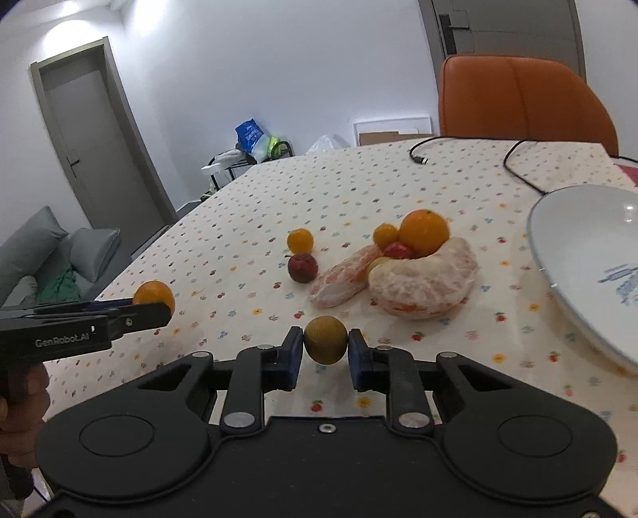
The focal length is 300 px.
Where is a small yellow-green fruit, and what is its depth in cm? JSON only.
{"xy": [324, 335], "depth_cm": 13.4}
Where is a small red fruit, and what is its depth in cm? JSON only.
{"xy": [397, 250], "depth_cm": 21.7}
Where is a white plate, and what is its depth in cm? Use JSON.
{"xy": [581, 229], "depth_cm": 18.1}
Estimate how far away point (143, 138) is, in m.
2.194
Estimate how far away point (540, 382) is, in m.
0.123
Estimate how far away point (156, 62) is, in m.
1.752
